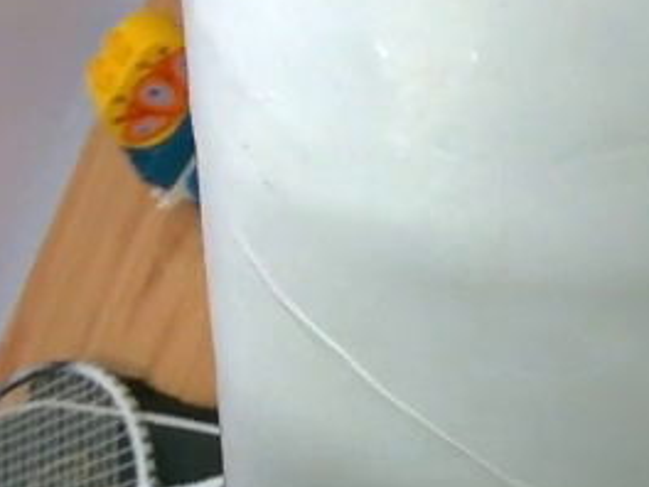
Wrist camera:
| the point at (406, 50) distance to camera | 6.8 centimetres |
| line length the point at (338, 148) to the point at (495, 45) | 1.3 centimetres |
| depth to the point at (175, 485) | 55.1 centimetres |
